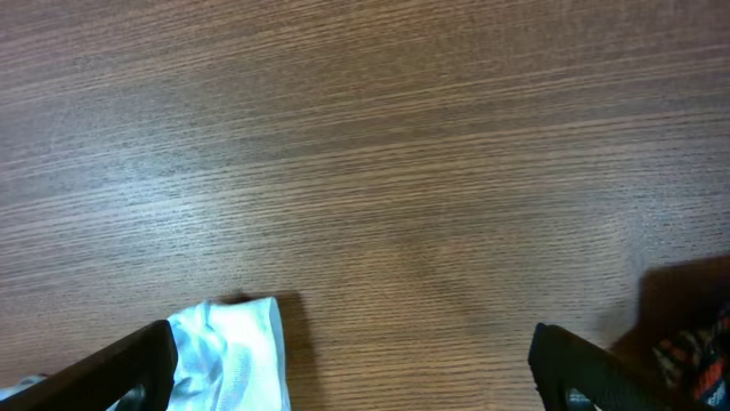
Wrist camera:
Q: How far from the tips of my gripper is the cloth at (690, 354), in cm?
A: roughly 15.7 cm
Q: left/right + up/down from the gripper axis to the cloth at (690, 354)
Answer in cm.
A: right 14.1 cm / down 5.3 cm
